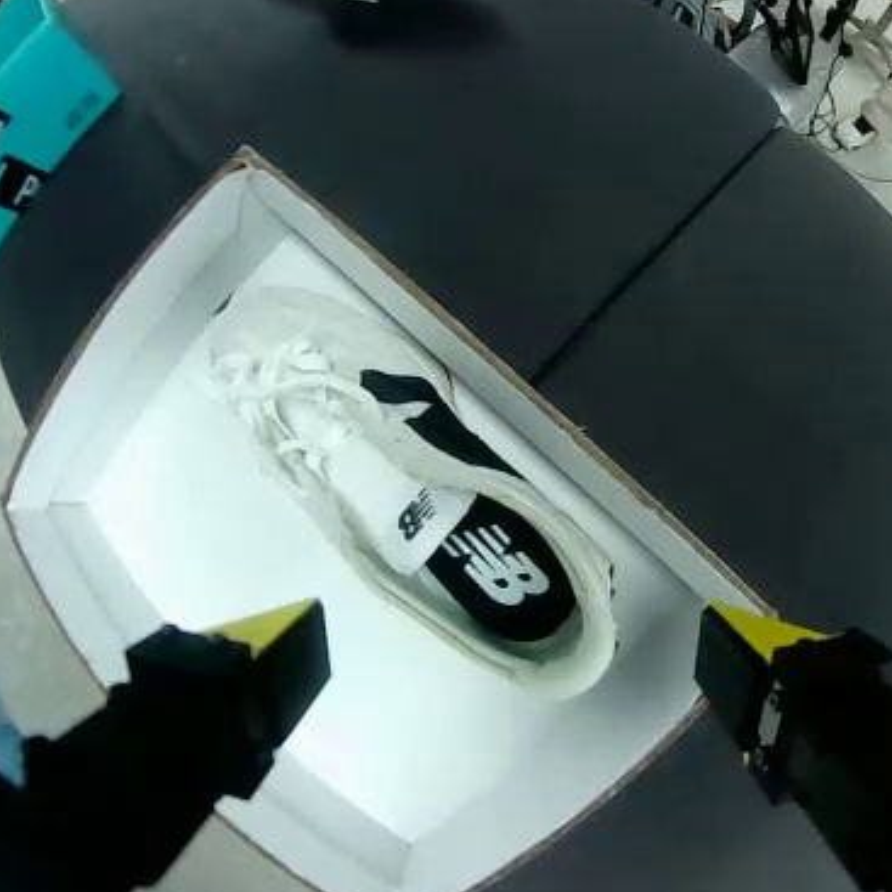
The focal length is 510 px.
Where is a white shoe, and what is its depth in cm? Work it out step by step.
Position in the image: (341, 404)
Opposite edges: (342, 553), (478, 435)
Apparent size = sqrt((478 - 342)^2 + (553 - 435)^2) = 180 px
Actual size: about 8.5 cm
Depth = focal length * actual size / apparent size = 510 * 8.5 / 180 = 24.1 cm
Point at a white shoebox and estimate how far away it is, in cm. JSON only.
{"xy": [424, 776], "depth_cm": 28.9}
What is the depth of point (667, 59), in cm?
34.8
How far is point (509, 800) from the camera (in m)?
0.25
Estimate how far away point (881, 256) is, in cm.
32.9
